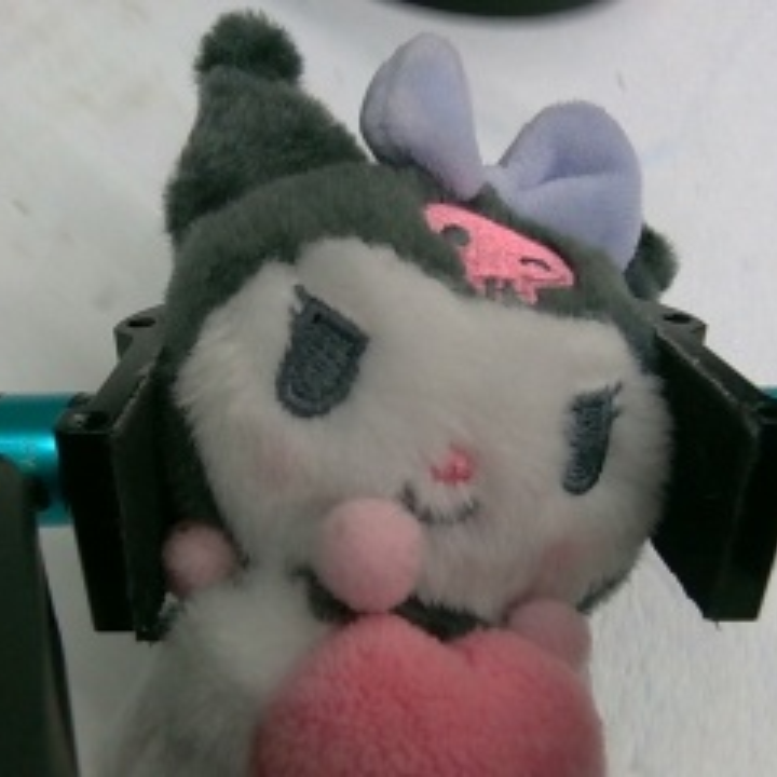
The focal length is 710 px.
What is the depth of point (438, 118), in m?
0.09
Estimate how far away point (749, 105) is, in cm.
21.3
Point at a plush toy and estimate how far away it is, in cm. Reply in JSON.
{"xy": [416, 445], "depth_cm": 7.5}
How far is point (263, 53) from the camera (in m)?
0.10
